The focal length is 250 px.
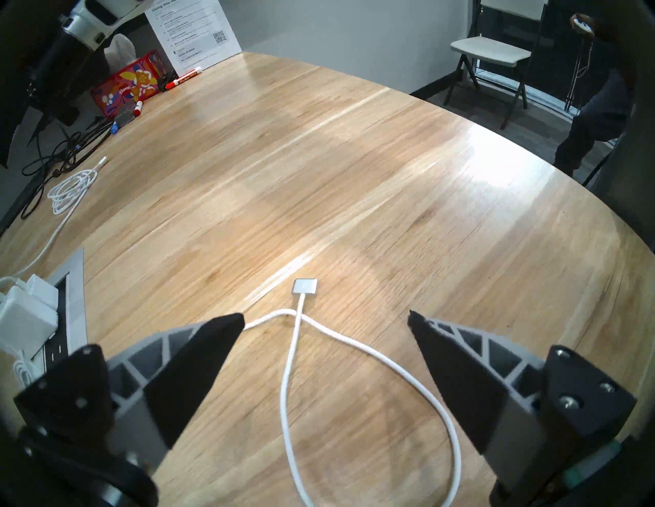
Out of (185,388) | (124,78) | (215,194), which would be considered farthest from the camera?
(124,78)

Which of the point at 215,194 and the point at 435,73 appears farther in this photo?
the point at 435,73

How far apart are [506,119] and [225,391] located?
6.412 feet

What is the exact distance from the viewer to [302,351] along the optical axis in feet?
0.56

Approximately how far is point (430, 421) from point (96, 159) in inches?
29.70

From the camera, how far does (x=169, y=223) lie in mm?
276

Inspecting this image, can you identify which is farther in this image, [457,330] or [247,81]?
[247,81]

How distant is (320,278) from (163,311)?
0.15 meters

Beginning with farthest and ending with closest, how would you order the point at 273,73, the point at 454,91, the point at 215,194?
the point at 454,91, the point at 273,73, the point at 215,194

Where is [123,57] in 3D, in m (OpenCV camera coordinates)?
(-0.586, -0.561, 0.541)

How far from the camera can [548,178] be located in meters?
0.21

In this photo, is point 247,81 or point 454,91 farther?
point 454,91

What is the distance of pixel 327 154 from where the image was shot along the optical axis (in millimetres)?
287

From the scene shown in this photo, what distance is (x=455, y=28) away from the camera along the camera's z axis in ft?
4.64

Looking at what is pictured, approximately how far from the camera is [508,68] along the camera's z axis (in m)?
1.58

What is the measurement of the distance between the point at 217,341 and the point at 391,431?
0.378 ft

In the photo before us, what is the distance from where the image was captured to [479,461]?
11.3cm

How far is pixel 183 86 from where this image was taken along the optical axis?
61.3 cm

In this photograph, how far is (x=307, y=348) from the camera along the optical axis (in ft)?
0.56

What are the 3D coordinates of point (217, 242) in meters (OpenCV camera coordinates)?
(-0.108, -0.009, 0.242)

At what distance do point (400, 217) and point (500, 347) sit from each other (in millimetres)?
160

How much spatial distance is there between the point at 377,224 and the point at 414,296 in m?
0.07

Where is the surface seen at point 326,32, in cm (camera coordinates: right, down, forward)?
(0.2, -100.8, 100.8)
